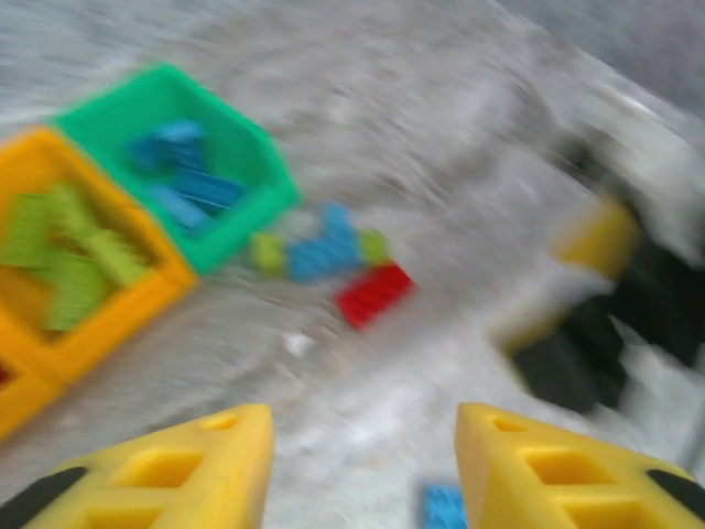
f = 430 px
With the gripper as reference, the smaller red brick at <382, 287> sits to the right.
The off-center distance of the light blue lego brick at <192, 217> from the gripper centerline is 0.150 m to the left.
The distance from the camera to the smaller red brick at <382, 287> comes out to 0.379 m.
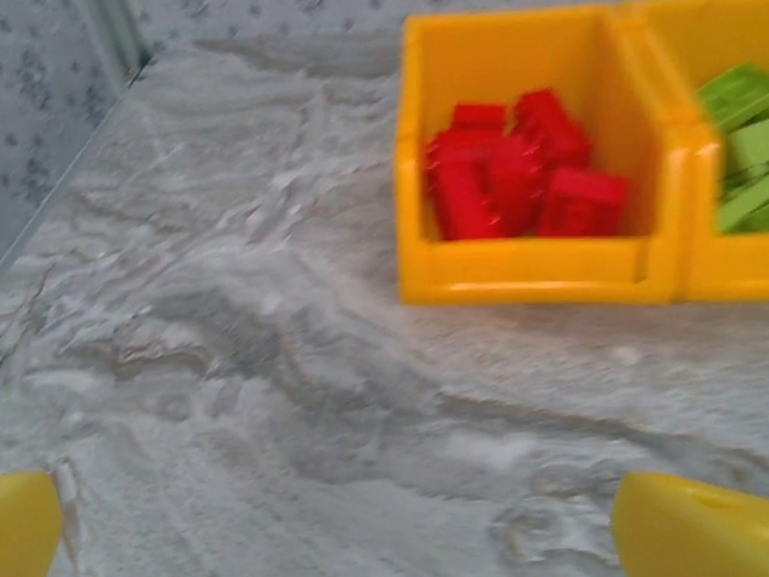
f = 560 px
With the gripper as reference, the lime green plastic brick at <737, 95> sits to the right.
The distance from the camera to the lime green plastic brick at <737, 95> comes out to 0.311 m.
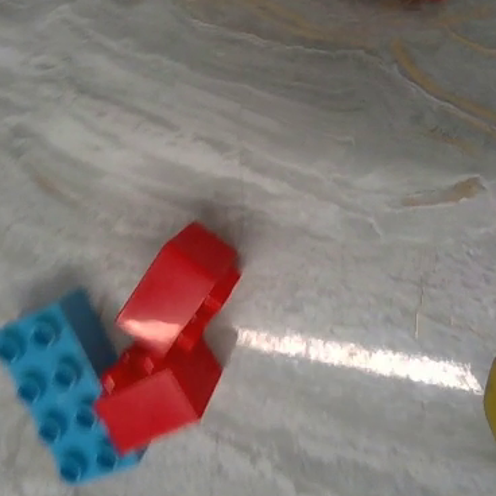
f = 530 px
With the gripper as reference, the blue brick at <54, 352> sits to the left.
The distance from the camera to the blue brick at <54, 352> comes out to 0.183 m.
